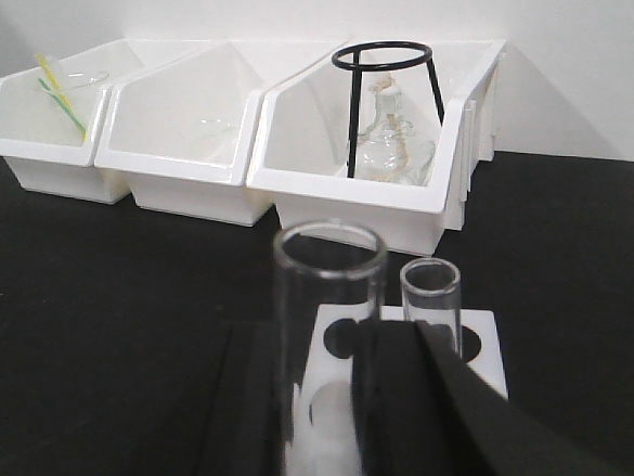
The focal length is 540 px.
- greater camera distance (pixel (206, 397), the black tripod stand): the black tripod stand
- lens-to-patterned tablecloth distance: can't see any patterned tablecloth
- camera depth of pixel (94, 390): 32.2 cm
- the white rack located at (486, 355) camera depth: 26.5 cm
